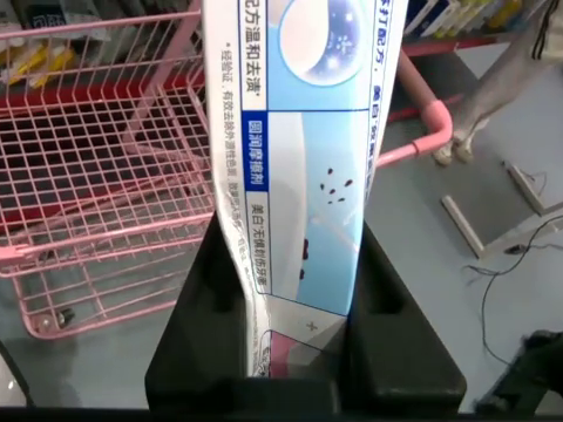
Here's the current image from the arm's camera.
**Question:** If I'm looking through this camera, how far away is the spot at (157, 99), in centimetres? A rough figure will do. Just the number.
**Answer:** 82

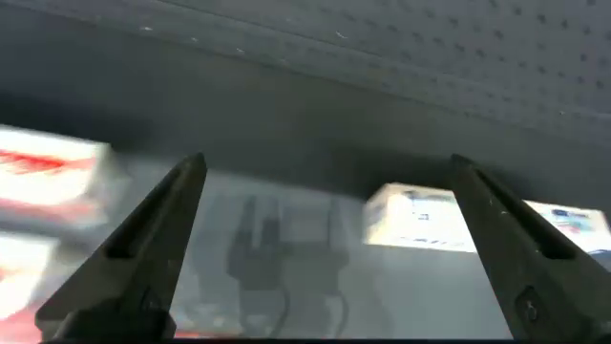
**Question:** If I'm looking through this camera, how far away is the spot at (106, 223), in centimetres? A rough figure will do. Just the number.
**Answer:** 25

